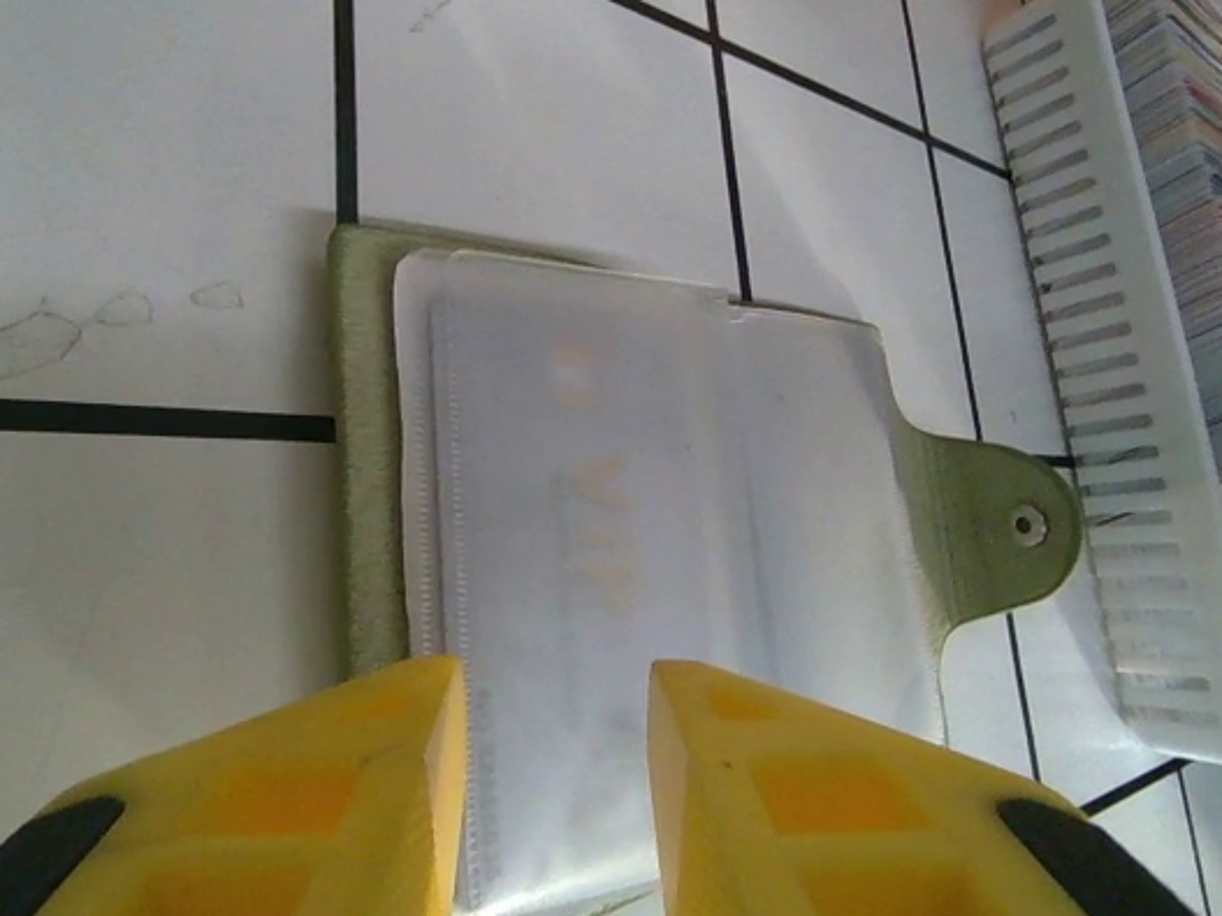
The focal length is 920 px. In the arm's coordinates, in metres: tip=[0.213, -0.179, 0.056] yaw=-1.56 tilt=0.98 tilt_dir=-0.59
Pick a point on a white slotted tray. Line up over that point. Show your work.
White slotted tray: pixel (1067, 226)
Going straight down, the gripper lands at: (334, 688)
Offset right in the picture ~ 0.241 m
Offset up in the picture ~ 0.137 m
Picture right, in the arm's axes = (cos(yaw), sin(yaw)) = (cos(-1.56), sin(-1.56)) = (0.011, -1.000)
Picture up, in the arm's axes = (-sin(yaw), cos(yaw)) = (1.000, 0.011)
Move = offset right * picture right + offset up * picture up = 0.241 * (0.011, -1.000) + 0.137 * (1.000, 0.011) = (0.140, -0.239) m
Goal = tip + move = (0.213, -0.179) + (0.140, -0.239) = (0.353, -0.418) m
Distance to move = sqrt(0.140**2 + (-0.239)**2) = 0.277 m
Lined up already (within 0.02 m)? 0.277 >= 0.02, so no
